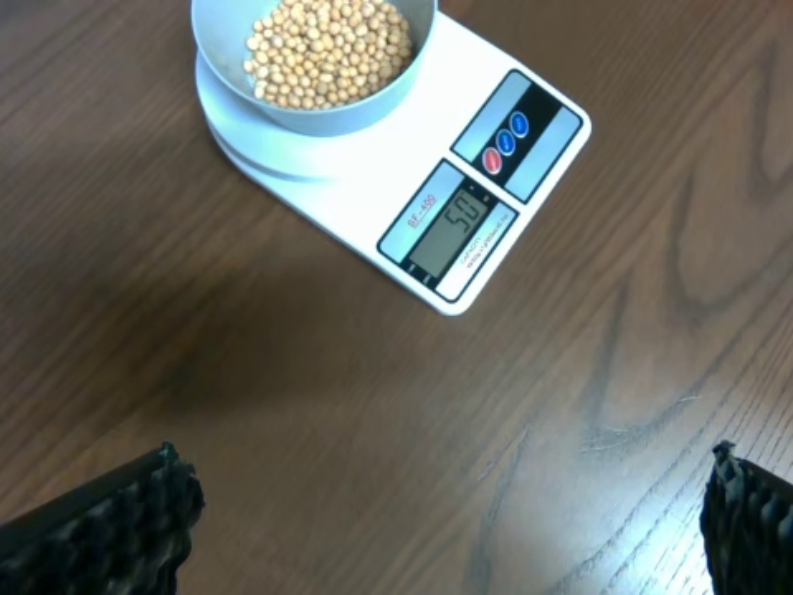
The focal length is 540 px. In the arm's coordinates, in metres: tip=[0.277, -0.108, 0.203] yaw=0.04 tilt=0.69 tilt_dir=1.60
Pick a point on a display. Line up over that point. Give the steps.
Display: at (453, 228)
Where the gripper would land: (448, 447)
Offset right in the picture ≈ 0.002 m
Offset up in the picture ≈ 0.121 m
Picture right, in the arm's axes = (cos(yaw), sin(yaw)) = (cos(0.04), sin(0.04)) = (0.999, 0.040)
Picture up, in the arm's axes = (-sin(yaw), cos(yaw)) = (-0.040, 0.999)
Move = offset right · picture right + offset up · picture up = 0.002 · (0.999, 0.040) + 0.121 · (-0.040, 0.999) = (-0.003, 0.121) m
New position = tip + move = (0.277, -0.108) + (-0.003, 0.121) = (0.274, 0.013) m
Distance to move = √((-0.003)² + 0.121²) = 0.121 m
Lined up already (within 0.02 m)? 0.121 ≥ 0.02, so no
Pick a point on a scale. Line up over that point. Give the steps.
Scale: at (427, 187)
Where the gripper would land: (448, 447)
Offset right in the picture ≈ -0.013 m
Offset up in the picture ≈ 0.144 m
Picture right, in the arm's axes = (cos(yaw), sin(yaw)) = (cos(0.04), sin(0.04)) = (0.999, 0.040)
Picture up, in the arm's axes = (-sin(yaw), cos(yaw)) = (-0.040, 0.999)
Move = offset right · picture right + offset up · picture up = -0.013 · (0.999, 0.040) + 0.144 · (-0.040, 0.999) = (-0.019, 0.143) m
New position = tip + move = (0.277, -0.108) + (-0.019, 0.143) = (0.258, 0.035) m
Distance to move = √((-0.019)² + 0.143²) = 0.144 m
Lined up already (within 0.02 m)? 0.144 ≥ 0.02, so no
